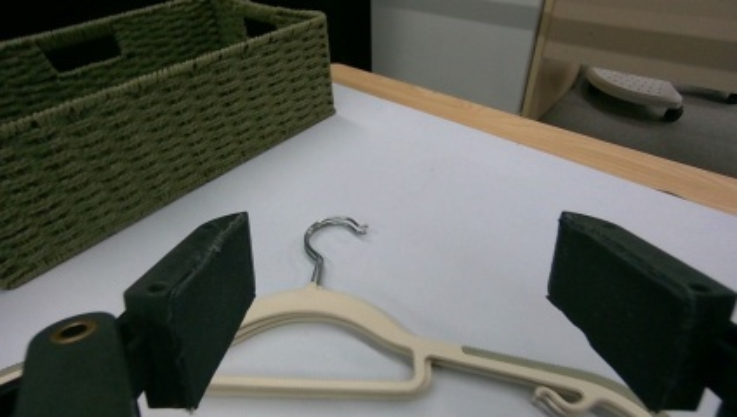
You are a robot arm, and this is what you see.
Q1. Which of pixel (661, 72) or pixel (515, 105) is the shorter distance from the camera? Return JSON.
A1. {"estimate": "pixel (661, 72)"}

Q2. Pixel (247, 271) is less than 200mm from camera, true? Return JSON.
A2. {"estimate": true}

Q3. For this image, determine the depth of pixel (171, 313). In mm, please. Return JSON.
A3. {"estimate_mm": 64}

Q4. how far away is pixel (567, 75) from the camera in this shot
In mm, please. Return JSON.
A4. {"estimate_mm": 1662}

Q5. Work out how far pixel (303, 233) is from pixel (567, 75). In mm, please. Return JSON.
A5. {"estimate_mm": 1738}

